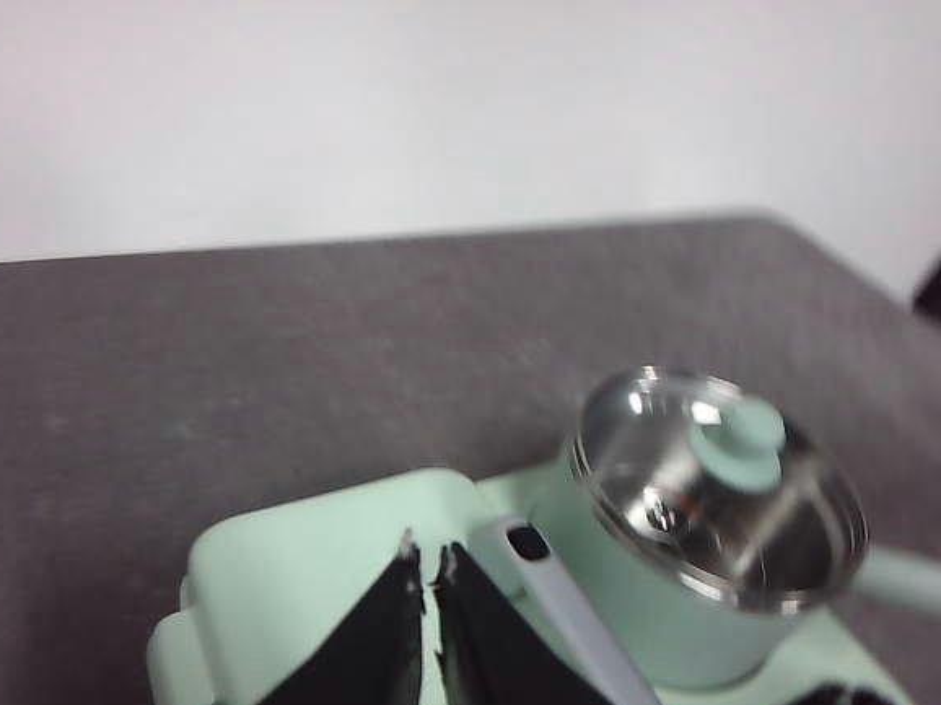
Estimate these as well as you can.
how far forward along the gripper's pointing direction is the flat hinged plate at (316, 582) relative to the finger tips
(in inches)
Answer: Roughly 7.8 in ahead of the tips.
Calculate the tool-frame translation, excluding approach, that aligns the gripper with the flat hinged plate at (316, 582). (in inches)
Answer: It's 2.2 in left and 5.6 in down.
